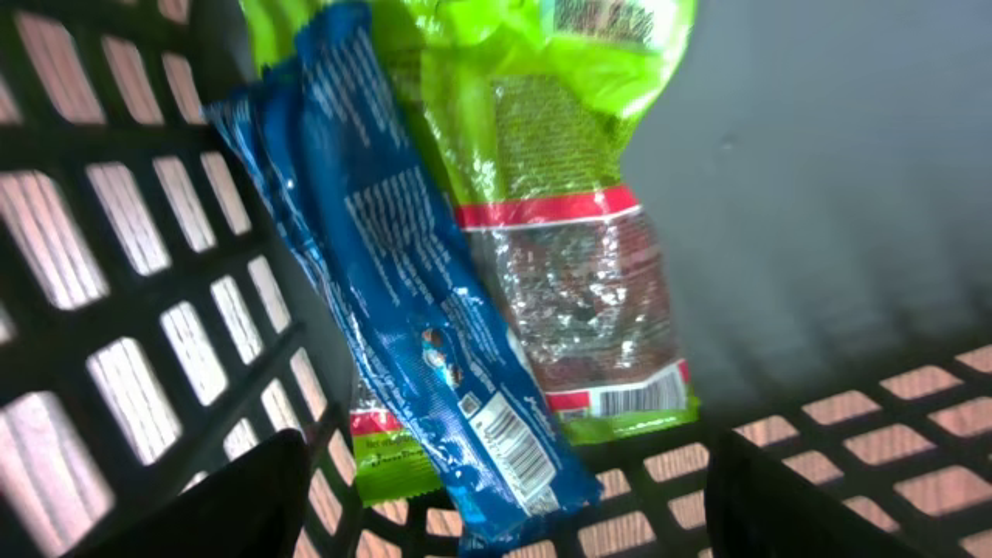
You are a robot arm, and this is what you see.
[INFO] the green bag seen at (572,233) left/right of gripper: right
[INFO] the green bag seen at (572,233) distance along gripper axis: 4in
